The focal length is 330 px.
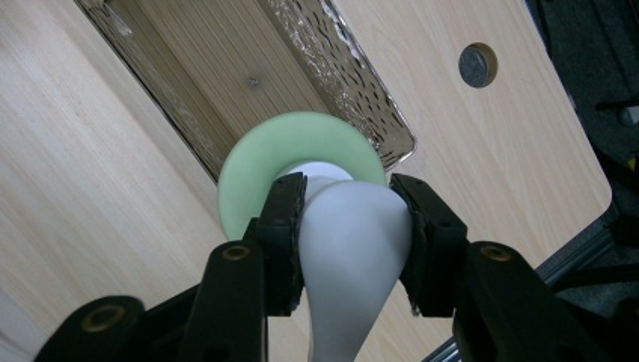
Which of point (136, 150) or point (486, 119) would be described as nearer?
point (136, 150)

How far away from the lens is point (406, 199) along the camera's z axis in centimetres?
9.6

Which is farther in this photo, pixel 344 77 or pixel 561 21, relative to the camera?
pixel 561 21

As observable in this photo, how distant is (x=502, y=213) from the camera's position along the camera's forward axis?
38.6 cm

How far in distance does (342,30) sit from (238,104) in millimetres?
120

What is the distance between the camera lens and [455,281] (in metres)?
0.08

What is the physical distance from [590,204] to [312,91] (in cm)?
37.8

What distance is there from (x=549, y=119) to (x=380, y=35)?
231mm

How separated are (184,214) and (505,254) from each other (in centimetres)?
30.0

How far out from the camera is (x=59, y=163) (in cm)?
29.2

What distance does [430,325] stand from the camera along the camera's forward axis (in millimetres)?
380

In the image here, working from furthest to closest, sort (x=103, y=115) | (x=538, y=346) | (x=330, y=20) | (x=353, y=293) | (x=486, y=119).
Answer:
(x=486, y=119), (x=103, y=115), (x=330, y=20), (x=353, y=293), (x=538, y=346)

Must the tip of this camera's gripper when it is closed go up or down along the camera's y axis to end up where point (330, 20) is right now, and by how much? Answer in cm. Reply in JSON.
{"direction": "up", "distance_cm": 14.2}

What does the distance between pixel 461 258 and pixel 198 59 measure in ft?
1.00

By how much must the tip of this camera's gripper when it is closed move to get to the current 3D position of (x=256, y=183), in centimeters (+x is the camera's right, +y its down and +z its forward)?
(-3.9, -0.5, 4.6)

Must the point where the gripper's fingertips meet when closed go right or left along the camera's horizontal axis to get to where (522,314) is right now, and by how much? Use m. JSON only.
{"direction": "right", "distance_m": 0.024}

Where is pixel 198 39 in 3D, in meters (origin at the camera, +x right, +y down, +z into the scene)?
(-0.113, -0.132, 0.306)

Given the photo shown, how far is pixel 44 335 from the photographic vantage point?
1.119 ft

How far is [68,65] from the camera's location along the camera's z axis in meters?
0.29

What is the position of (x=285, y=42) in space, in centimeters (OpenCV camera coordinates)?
(-3.3, -13.5, 32.2)

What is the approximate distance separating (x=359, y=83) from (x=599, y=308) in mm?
1518

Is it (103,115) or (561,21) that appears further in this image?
(561,21)

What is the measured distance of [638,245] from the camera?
3.783 feet

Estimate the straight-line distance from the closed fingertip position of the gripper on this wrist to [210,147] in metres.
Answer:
0.24

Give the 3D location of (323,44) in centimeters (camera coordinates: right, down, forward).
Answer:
(0.4, -13.2, 31.7)

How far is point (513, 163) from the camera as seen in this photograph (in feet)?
1.26

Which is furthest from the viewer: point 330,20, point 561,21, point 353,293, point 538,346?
point 561,21
